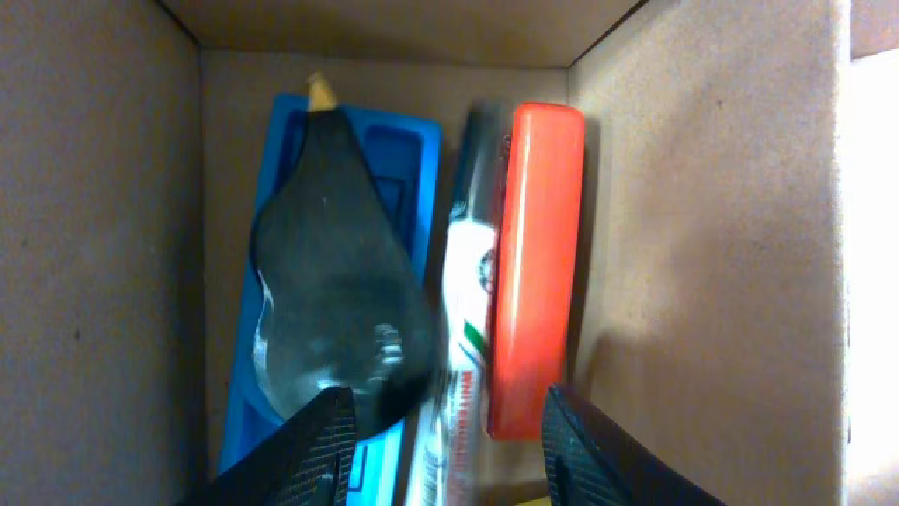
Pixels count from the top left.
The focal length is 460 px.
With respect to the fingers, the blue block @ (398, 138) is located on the left.
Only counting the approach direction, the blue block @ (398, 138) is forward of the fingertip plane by 0.07 metres.
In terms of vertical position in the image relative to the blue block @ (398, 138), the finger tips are further down.
